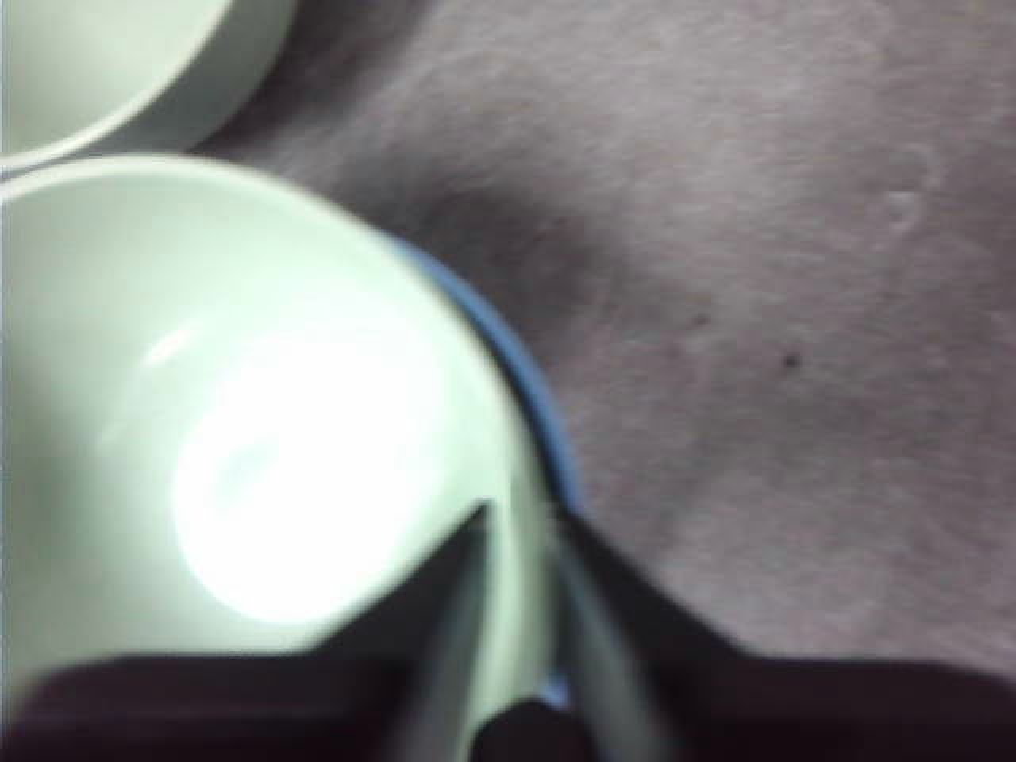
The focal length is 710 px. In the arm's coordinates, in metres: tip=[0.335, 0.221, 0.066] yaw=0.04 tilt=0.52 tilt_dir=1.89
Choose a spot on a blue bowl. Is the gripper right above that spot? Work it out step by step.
Blue bowl: at (542, 431)
Where the gripper would land: (520, 516)
Gap right in the image ≈ 0.003 m
Gap up in the image ≈ 0.016 m
Image right, in the arm's axes = (cos(yaw), sin(yaw)) = (cos(0.04), sin(0.04)) = (0.999, 0.040)
Image up, in the arm's axes = (-sin(yaw), cos(yaw)) = (-0.040, 0.999)
Move = gap right · image right + gap up · image up = 0.003 · (0.999, 0.040) + 0.016 · (-0.040, 0.999) = (0.002, 0.016) m
Goal = tip + move = (0.335, 0.221) + (0.002, 0.016) = (0.337, 0.237) m
Distance to move = √(0.002² + 0.016²) = 0.016 m
Lined up (within 0.02 m)? 0.016 < 0.02, so yes
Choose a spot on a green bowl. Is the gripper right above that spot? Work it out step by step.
Green bowl: at (238, 443)
Where the gripper would land: (520, 516)
Gap right in the image ≈ -0.074 m
Gap up in the image ≈ 0.014 m
Image right, in the arm's axes = (cos(yaw), sin(yaw)) = (cos(0.04), sin(0.04)) = (0.999, 0.040)
Image up, in the arm's axes = (-sin(yaw), cos(yaw)) = (-0.040, 0.999)
Move = gap right · image right + gap up · image up = -0.074 · (0.999, 0.040) + 0.014 · (-0.040, 0.999) = (-0.074, 0.011) m
Goal = tip + move = (0.335, 0.221) + (-0.074, 0.011) = (0.261, 0.232) m
Distance to move = √((-0.074)² + 0.011²) = 0.075 m
Lined up (within 0.02 m)? 0.075 ≥ 0.02, so no
